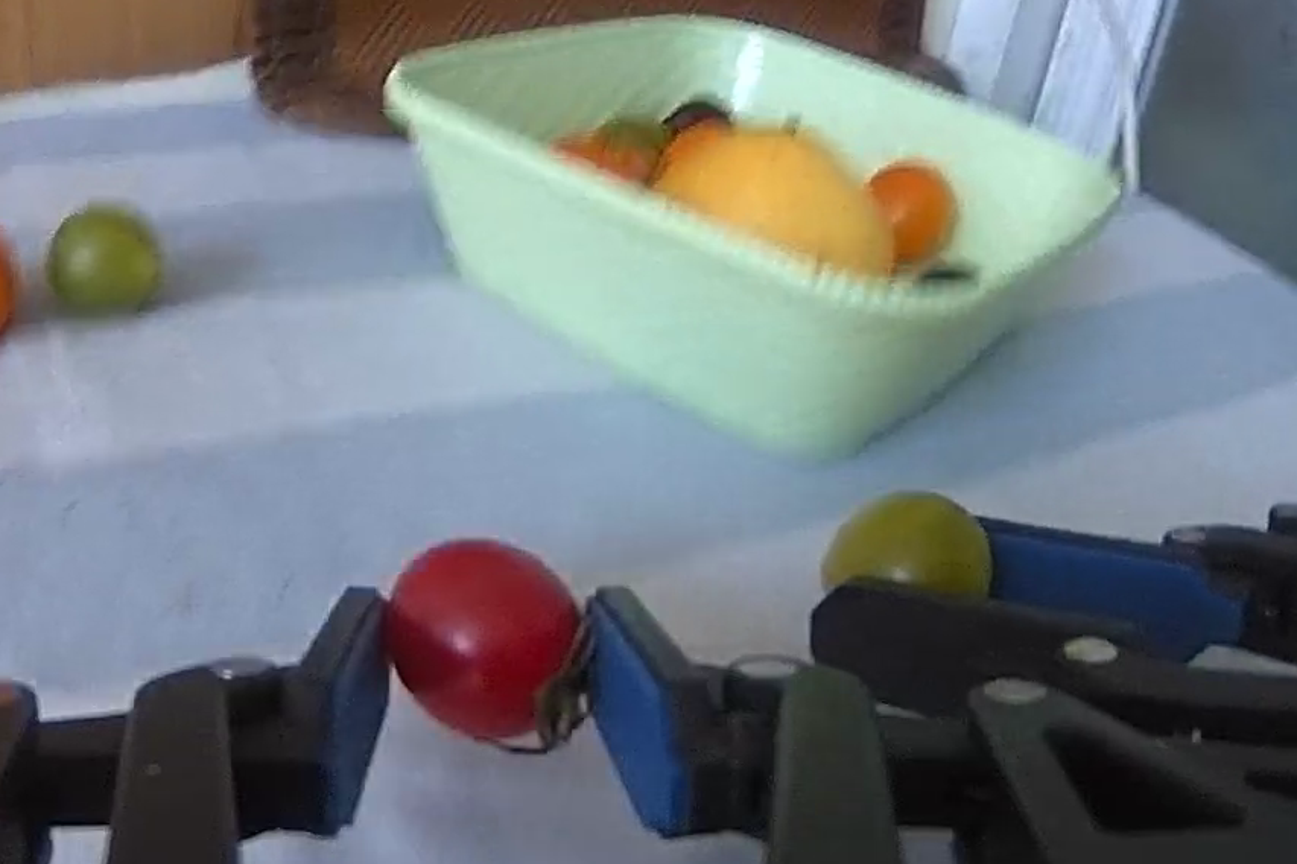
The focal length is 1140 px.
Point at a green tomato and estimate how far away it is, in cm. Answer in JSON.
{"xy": [906, 542], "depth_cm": 16.6}
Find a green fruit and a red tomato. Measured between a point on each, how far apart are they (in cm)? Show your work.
Green fruit: pixel (105, 257), depth: about 26.6 cm
Red tomato: pixel (481, 633), depth: about 13.9 cm
Offset in the image plane: about 11.1 cm
Depth offset = 26.6 - 13.9 = 12.7 cm
Total distance = sqrt(offset in the image plane^2 + depth offset^2) = sqrt(11.1^2 + 12.7^2) = 16.9 cm
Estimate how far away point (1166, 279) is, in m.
0.39
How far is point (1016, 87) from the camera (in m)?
0.63
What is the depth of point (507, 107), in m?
0.34
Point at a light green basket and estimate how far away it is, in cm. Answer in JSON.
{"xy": [718, 311], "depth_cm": 24.1}
